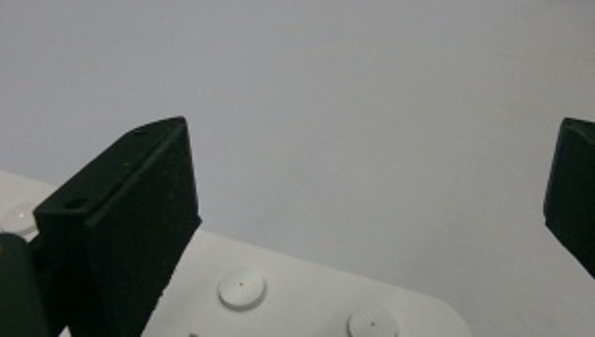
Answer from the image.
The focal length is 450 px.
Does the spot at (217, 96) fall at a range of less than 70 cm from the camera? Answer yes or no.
yes

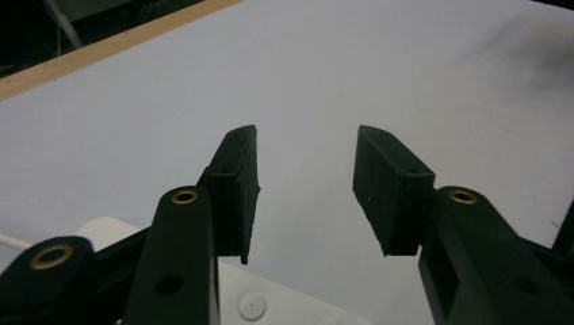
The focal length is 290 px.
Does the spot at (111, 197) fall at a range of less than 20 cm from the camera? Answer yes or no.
no

